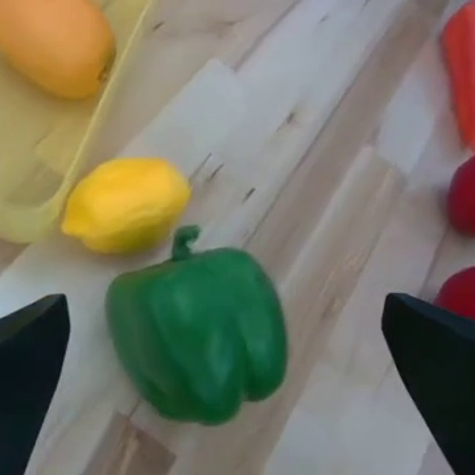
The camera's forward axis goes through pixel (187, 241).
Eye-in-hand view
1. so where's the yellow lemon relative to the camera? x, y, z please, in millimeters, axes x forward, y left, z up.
(212, 30, 18)
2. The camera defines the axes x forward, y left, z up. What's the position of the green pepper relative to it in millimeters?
(173, -4, -35)
